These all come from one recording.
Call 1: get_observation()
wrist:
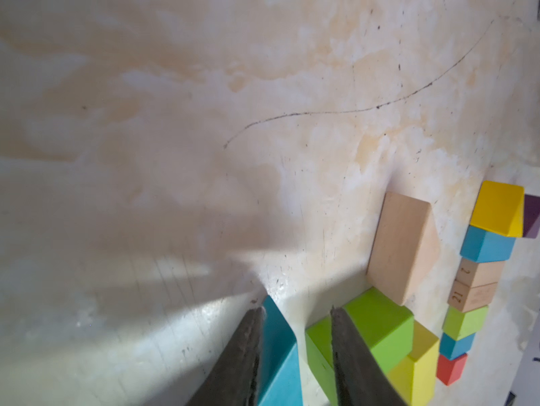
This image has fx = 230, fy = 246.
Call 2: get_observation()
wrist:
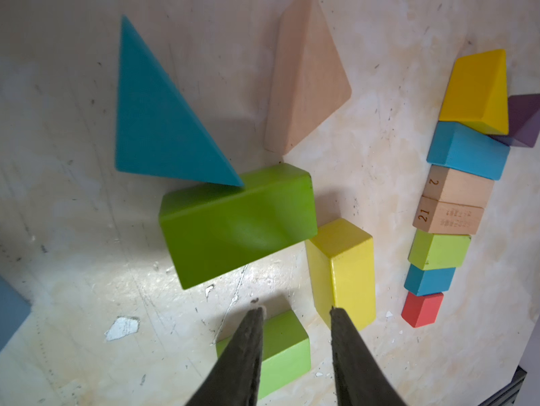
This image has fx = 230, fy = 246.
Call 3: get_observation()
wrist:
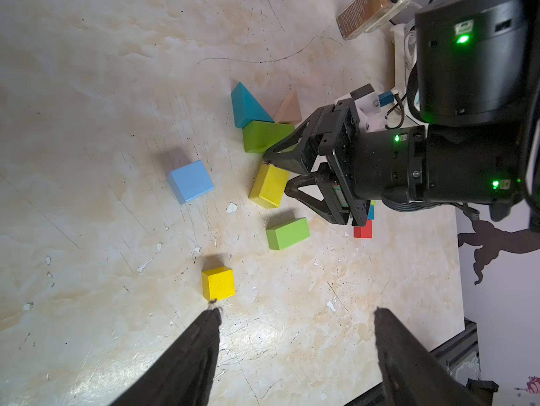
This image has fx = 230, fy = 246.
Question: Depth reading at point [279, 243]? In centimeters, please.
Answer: 27.2 cm

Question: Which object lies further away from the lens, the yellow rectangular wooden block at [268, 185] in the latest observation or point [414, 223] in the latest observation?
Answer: point [414, 223] in the latest observation

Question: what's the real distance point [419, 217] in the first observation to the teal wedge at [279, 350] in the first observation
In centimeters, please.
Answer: 9.6 cm

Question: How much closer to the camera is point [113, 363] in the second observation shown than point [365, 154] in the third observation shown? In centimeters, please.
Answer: 5.5 cm

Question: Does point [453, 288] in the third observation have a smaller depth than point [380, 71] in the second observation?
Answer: no

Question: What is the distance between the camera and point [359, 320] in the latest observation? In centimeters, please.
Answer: 36.5 cm

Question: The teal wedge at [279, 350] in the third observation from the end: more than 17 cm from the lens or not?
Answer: no

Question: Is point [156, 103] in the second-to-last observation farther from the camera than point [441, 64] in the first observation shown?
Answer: no

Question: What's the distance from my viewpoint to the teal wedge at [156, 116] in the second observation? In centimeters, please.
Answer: 7.4 cm

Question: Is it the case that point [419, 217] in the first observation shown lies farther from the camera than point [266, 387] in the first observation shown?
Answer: yes

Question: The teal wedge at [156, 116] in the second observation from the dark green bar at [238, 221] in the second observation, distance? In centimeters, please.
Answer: 4.3 cm

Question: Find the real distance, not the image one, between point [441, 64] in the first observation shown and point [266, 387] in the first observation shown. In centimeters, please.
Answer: 19.3 cm

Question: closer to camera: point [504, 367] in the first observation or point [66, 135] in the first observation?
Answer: point [66, 135] in the first observation

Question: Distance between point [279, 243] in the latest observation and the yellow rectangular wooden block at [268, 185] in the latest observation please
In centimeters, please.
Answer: 6.7 cm

